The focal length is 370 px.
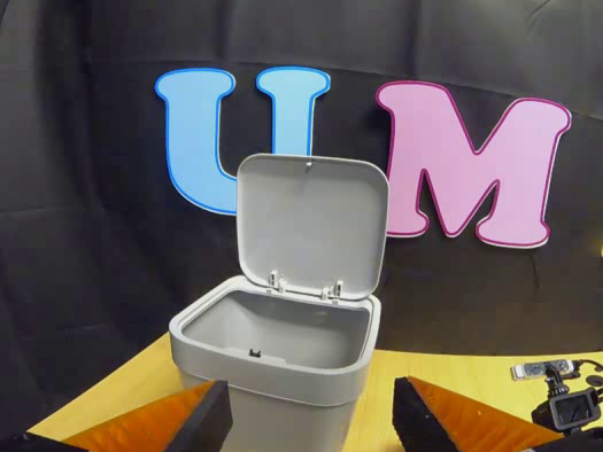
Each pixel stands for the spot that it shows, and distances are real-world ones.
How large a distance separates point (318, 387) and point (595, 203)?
2.098 ft

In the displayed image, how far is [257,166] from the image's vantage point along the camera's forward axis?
448 mm

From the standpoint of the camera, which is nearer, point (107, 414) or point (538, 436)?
point (538, 436)

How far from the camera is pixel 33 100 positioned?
60.5cm

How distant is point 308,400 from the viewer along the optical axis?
296mm

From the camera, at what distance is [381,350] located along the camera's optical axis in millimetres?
768

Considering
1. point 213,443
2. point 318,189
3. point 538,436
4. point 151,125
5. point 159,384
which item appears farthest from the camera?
point 151,125

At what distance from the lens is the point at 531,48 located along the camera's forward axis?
0.482 meters

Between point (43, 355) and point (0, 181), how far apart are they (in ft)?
1.658

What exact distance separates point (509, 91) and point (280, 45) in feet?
1.350

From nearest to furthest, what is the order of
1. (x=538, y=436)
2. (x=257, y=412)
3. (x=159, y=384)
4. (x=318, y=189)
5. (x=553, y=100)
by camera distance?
(x=538, y=436), (x=257, y=412), (x=318, y=189), (x=553, y=100), (x=159, y=384)

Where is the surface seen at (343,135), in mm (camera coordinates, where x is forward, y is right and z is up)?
(612, 73, 176)

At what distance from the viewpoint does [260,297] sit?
501 millimetres

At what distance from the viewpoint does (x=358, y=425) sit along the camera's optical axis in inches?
21.29

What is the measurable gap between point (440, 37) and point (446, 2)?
0.082 m

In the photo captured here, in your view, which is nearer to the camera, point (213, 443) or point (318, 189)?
point (213, 443)

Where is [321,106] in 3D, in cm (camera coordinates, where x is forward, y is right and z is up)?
(60.0, 3.3, 23.4)

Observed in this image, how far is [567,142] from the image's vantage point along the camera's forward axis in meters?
0.518

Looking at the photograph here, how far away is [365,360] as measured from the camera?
0.309m

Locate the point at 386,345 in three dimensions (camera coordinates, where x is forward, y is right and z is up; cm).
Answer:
(75.8, 18.6, -30.3)

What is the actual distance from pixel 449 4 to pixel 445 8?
1.5cm

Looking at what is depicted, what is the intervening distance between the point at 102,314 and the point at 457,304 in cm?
88.8
